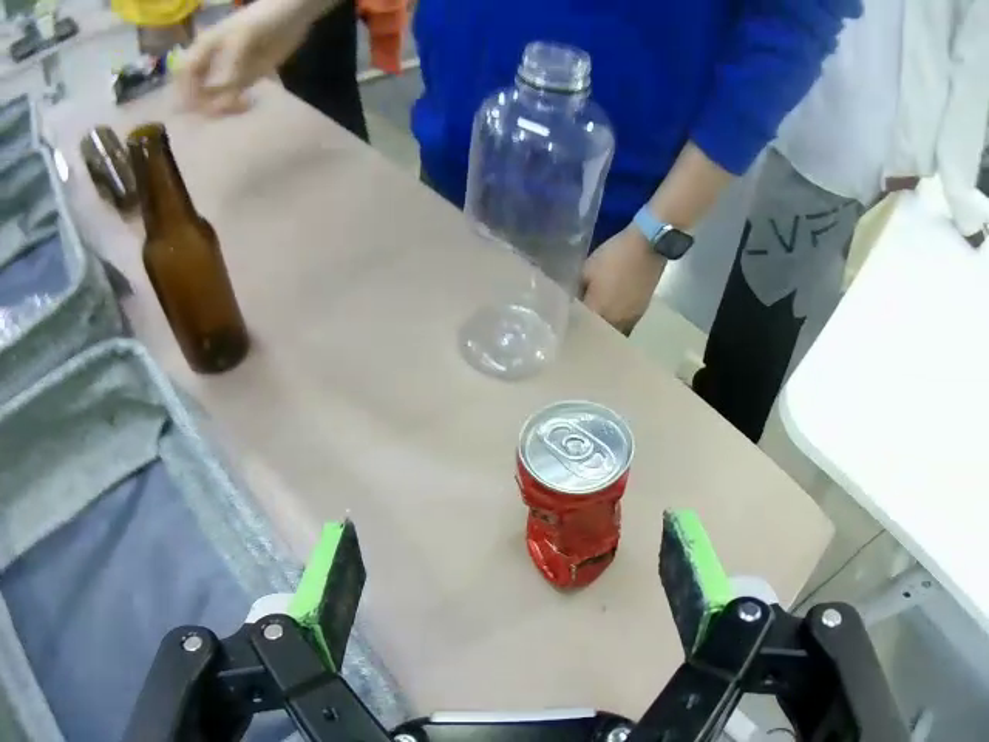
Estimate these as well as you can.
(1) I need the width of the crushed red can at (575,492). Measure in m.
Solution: I'd put it at 0.046 m.
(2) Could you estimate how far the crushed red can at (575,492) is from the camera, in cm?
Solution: Close to 22.8 cm.
